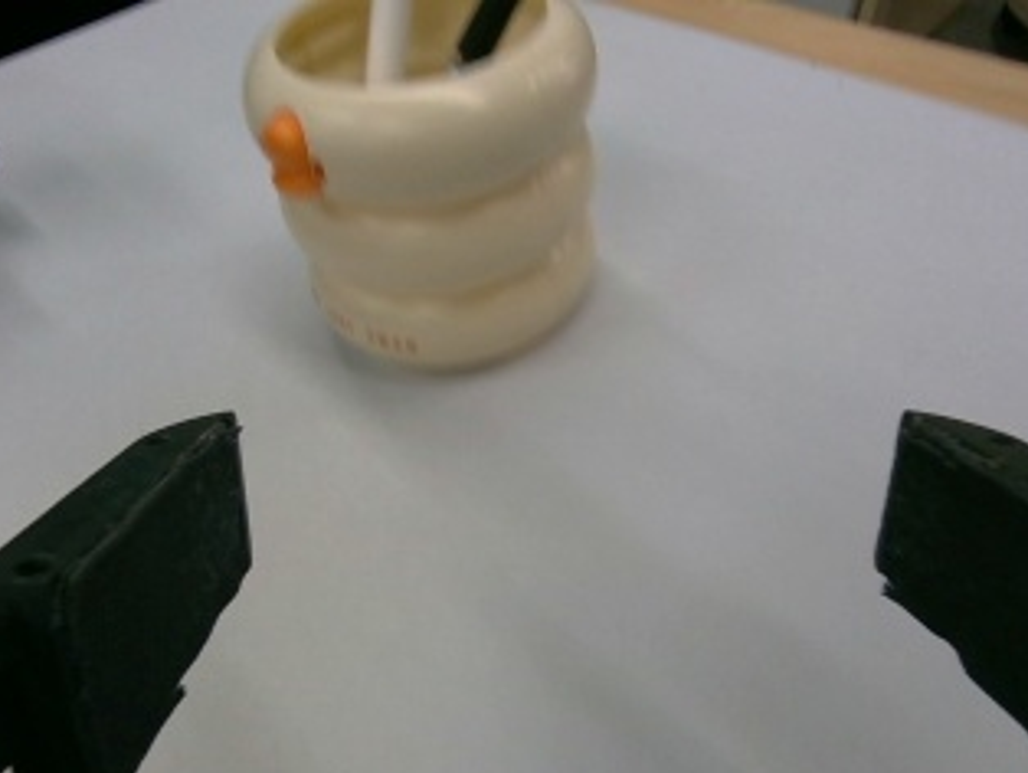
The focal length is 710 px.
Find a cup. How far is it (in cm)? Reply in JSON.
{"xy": [437, 181], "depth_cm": 17.9}
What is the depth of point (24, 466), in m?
0.236
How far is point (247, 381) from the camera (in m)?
0.251
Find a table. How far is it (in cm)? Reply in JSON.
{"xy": [787, 329], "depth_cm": 24.4}
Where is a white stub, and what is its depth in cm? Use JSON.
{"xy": [387, 40], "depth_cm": 20.0}
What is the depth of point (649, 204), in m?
0.294
